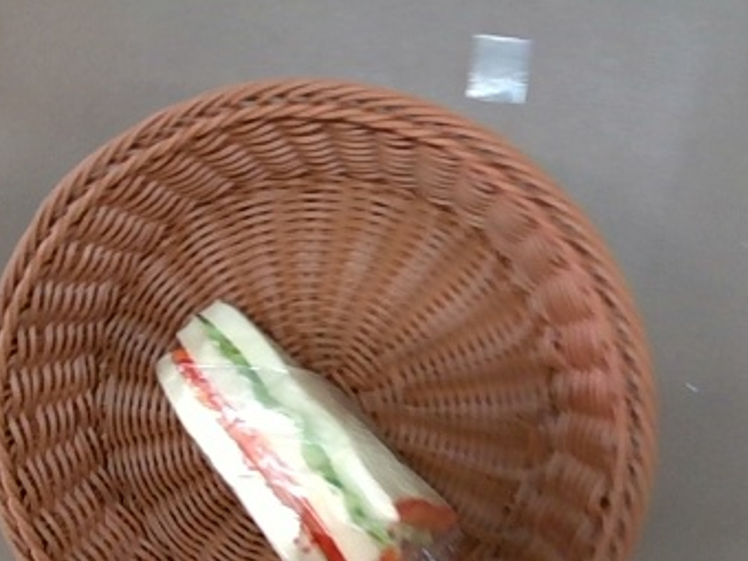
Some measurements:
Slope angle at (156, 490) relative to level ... 8 degrees
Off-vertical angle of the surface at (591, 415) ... 28 degrees
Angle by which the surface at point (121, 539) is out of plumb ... 27 degrees
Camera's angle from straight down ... 6 degrees
